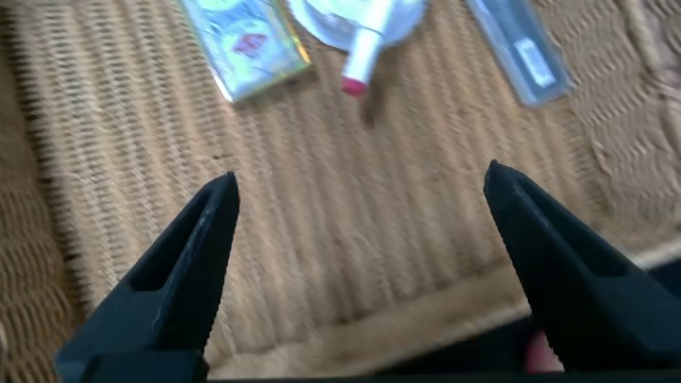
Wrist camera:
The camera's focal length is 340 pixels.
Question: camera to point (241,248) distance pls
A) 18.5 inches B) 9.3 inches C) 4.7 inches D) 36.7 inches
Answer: B) 9.3 inches

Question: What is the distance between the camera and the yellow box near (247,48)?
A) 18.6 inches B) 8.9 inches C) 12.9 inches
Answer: B) 8.9 inches

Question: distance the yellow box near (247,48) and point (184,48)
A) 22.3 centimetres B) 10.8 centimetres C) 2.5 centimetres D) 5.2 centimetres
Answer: D) 5.2 centimetres

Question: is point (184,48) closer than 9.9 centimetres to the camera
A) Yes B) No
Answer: B) No

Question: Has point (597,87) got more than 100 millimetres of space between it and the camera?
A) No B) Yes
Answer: B) Yes

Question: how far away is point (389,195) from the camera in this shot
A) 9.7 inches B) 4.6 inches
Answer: A) 9.7 inches

